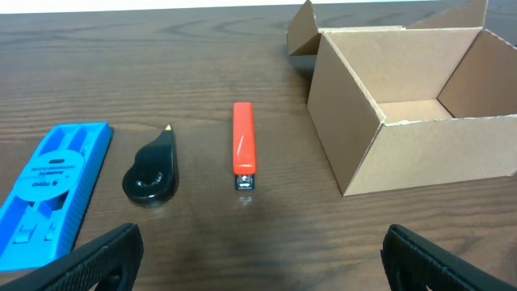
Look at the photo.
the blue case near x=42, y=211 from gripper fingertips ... 0.211 m.
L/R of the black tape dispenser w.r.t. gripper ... Left.
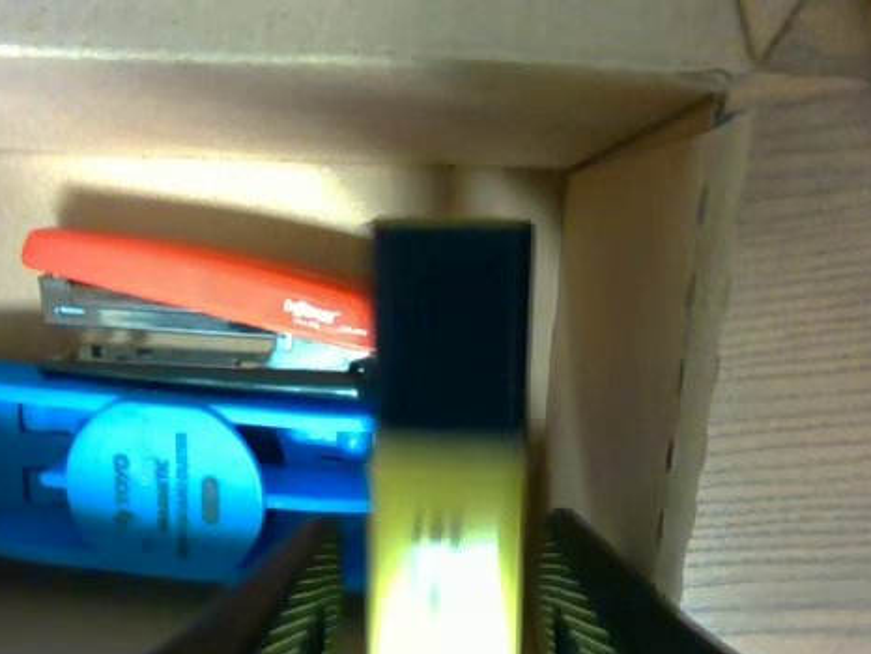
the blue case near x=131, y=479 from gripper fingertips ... 0.102 m.
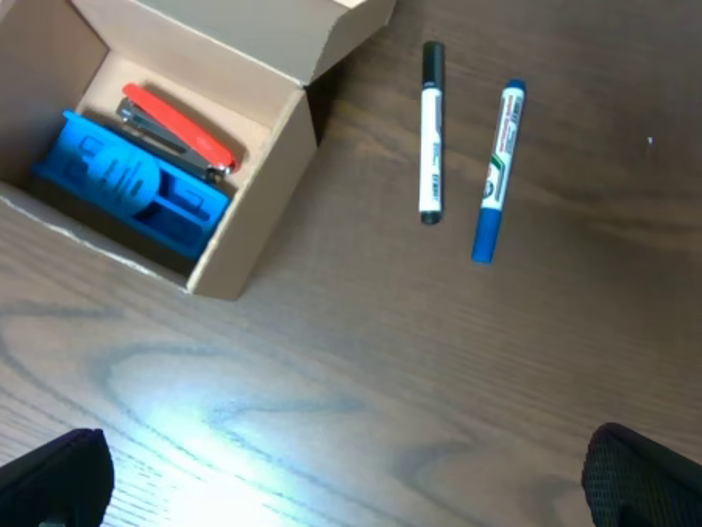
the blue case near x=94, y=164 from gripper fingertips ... 0.339 m.
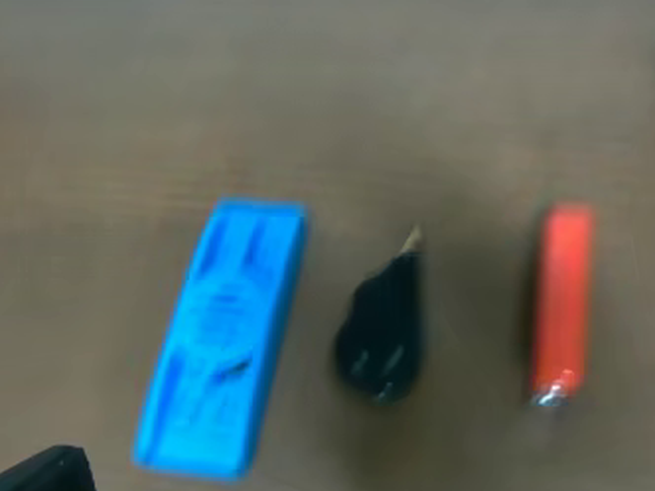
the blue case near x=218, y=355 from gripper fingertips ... 0.235 m.
